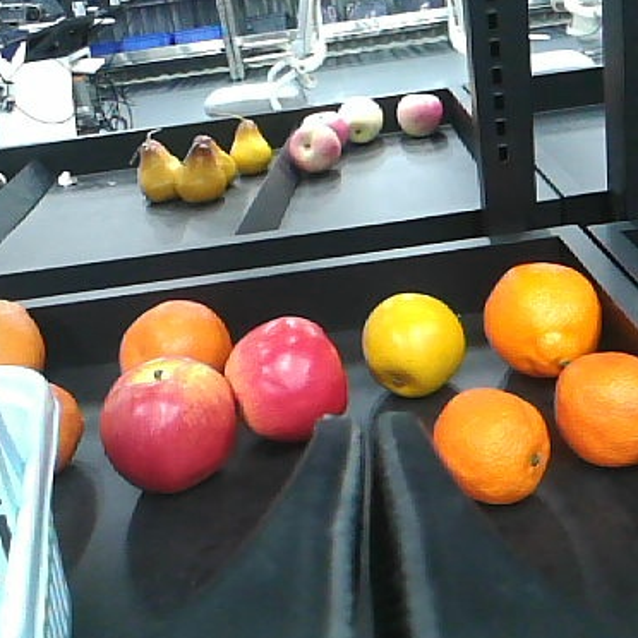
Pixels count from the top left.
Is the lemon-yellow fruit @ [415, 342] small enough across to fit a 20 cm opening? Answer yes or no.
Yes.
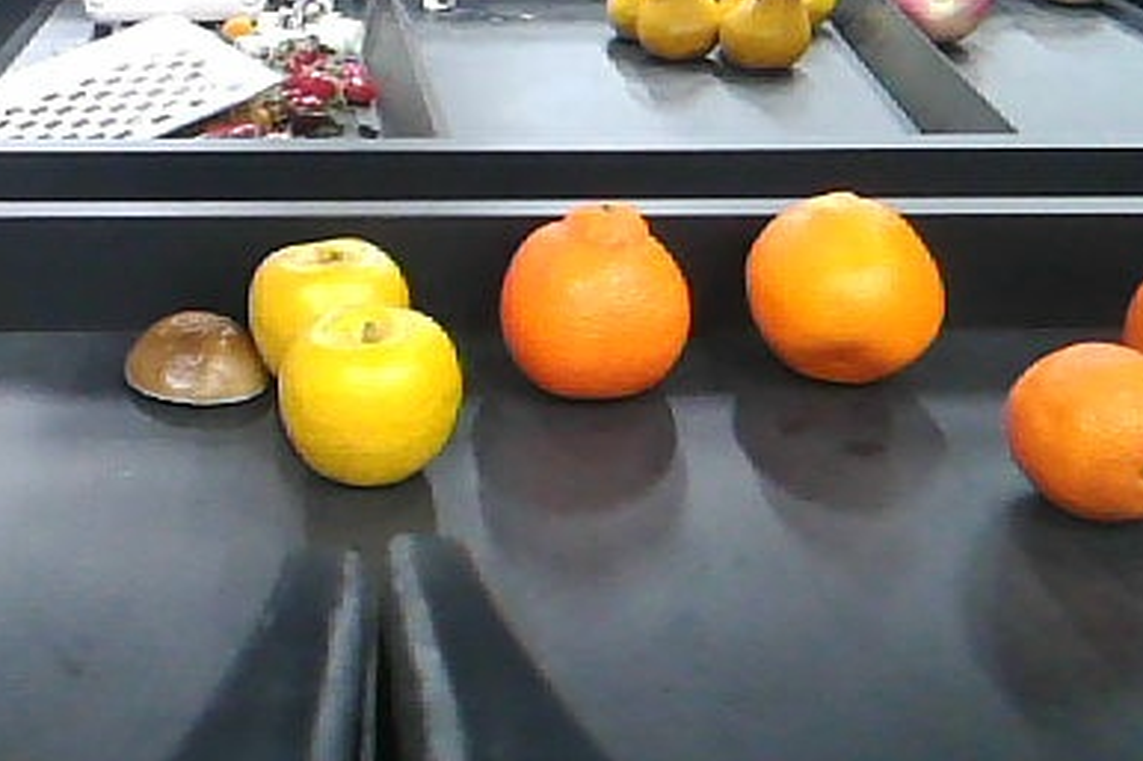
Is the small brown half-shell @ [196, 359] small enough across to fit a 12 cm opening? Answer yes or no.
Yes.
